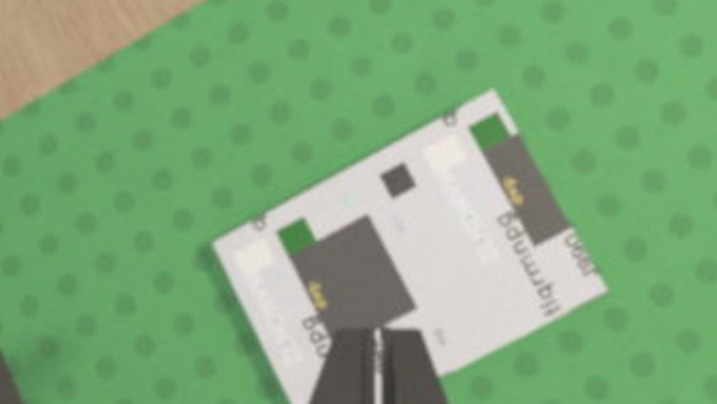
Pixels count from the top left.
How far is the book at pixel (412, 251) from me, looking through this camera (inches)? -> Around 13in.
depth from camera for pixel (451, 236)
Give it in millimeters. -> Around 333mm.
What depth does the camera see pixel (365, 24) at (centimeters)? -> Around 37cm.
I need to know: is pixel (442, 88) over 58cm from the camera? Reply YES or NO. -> NO.
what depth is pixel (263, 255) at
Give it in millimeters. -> Around 349mm.
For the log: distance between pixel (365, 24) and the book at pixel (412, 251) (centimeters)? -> Around 14cm.
